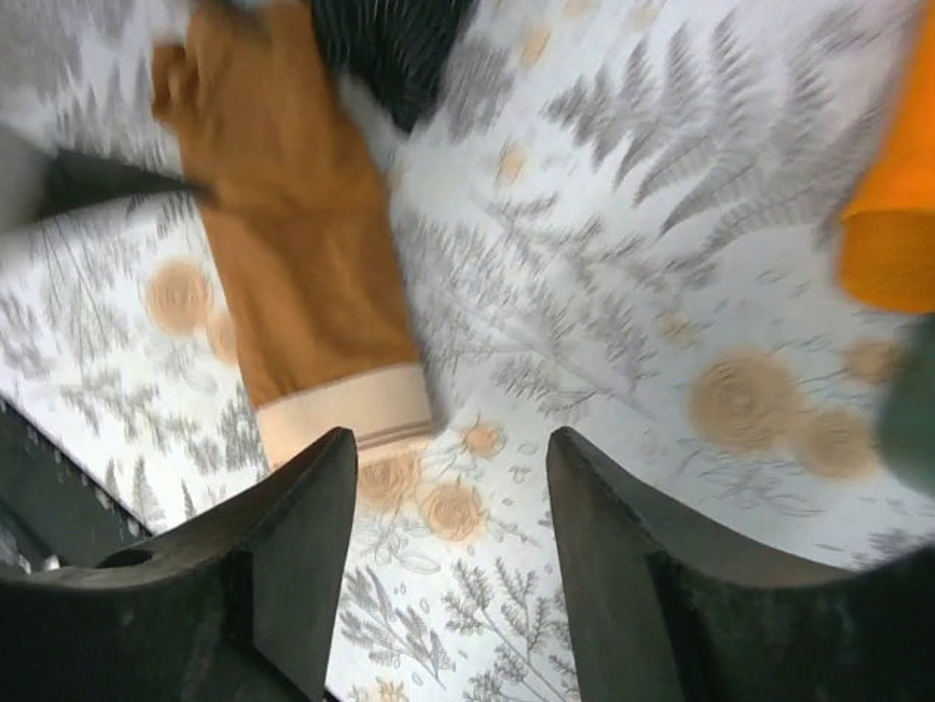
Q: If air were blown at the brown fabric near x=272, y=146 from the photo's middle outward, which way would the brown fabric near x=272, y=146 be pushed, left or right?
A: left
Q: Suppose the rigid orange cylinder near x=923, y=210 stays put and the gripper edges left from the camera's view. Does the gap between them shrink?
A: no
